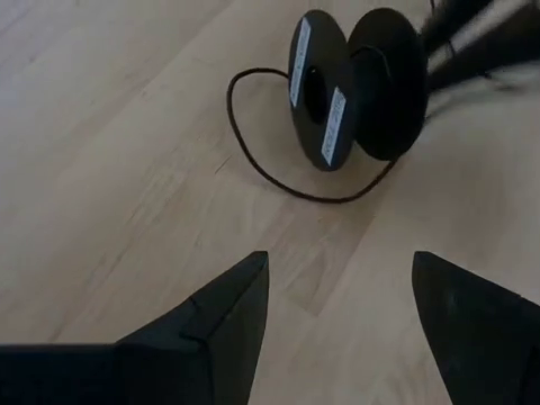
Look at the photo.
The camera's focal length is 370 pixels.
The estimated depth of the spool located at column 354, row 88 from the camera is 136 millimeters.
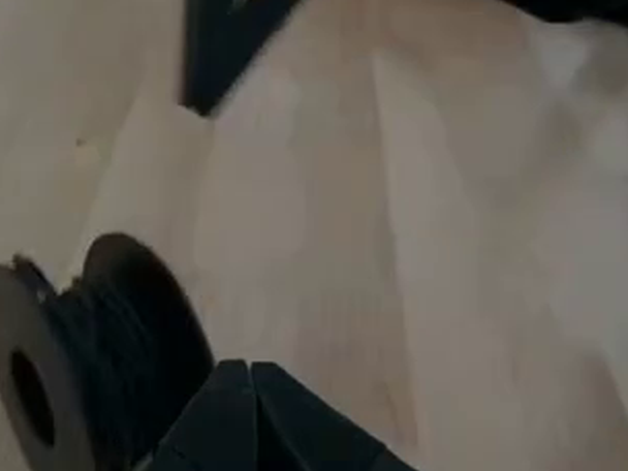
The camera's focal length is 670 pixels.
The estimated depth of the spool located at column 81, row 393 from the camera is 131 millimeters.
